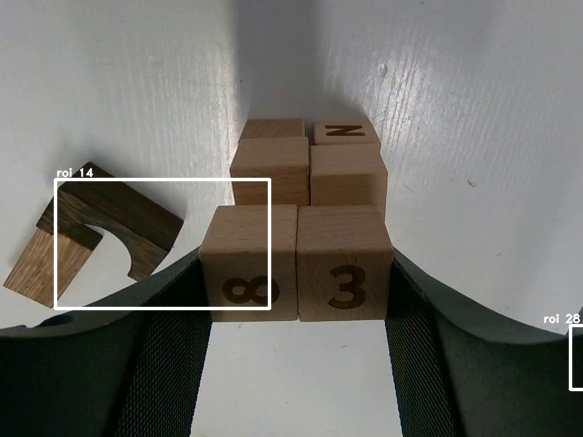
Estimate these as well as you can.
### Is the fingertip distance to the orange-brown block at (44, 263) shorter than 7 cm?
No.

